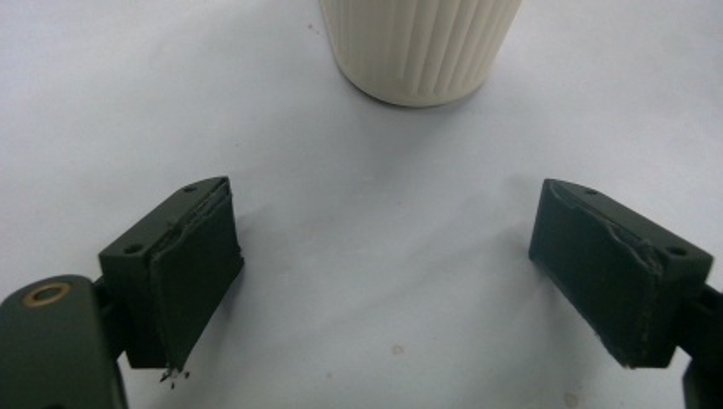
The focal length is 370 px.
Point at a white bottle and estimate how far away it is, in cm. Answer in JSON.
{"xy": [415, 46], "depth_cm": 10.2}
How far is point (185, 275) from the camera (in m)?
0.069
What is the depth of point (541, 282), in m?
0.101
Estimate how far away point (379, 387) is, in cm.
9.0
